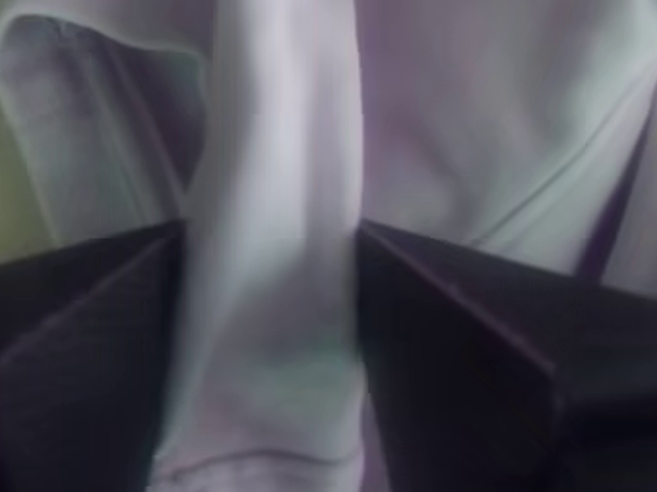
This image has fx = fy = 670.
What's the z-distance of the spot at <431, 202> from the camera (metres)? Reply in plain English. The spot at <431, 202> sits about 0.117 metres away.
Is the spot at <382, 72> less than 0.08 metres from the camera? no
Work out how far the spot at <347, 105> is from the camera's viewpoint. (Unit: metres) Reply in plain English. Roughly 0.106 metres.
Distance of the spot at <342, 250> relative to the spot at <491, 45> (metres)? Reply in plain English. The distance is about 0.045 metres.
How far apart are the spot at <347, 105> and the spot at <367, 155> in real space, point to point (metres)? Reply in plain English. The distance is about 0.015 metres.
Tell which is farther away: the spot at <388, 254> or the spot at <367, 155>. Reply in plain English. Farther: the spot at <367, 155>
